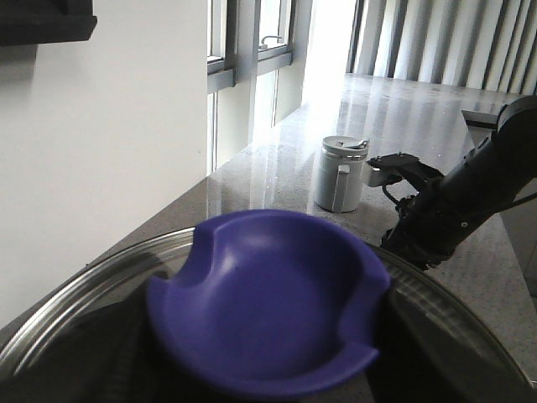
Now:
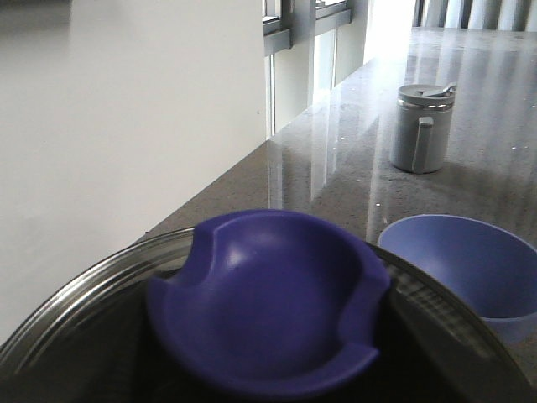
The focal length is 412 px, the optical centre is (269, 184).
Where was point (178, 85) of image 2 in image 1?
[124, 129]
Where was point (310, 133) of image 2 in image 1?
[248, 172]
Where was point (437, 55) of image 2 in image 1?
[366, 103]
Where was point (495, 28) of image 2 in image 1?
[416, 80]
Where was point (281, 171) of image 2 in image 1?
[218, 207]
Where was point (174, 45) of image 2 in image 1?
[122, 95]
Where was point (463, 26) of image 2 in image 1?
[389, 75]
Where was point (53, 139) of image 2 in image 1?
[6, 181]
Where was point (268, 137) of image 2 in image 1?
[208, 173]
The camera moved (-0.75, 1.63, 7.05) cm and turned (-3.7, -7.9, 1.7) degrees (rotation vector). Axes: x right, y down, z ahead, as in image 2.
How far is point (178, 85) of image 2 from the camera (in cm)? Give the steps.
Same point in image 1: (124, 129)
Lens distortion: small
With the camera's turn undone = (124, 129) rotated by (3.7, 7.9, -1.7) degrees = (182, 108)
Parallax in y = 108 − 85 = 23 px
Pixels from centre = 108 − 184 = -76 px
Depth = (focal length × move down − pixels from centre × move ahead) ÷ parallax = (412 × 1.63 − (-76) × 7.05) ÷ 23 = (671.56 − (-535.8)) ÷ 23 = 1207.36 ÷ 23 = 52.5 cm
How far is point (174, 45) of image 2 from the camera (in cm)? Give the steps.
Same point in image 1: (122, 95)
Lens distortion: small
With the camera's turn undone = (122, 95) rotated by (3.7, 7.9, -1.7) degrees = (179, 74)
Parallax in y = 74 − 45 = 29 px
Pixels from centre = 74 − 184 = -110 px
Depth = (focal length × move down − pixels from centre × move ahead) ÷ parallax = (412 × 1.63 − (-110) × 7.05) ÷ 29 = (671.56 − (-775.5)) ÷ 29 = 1447.06 ÷ 29 = 49.9 cm
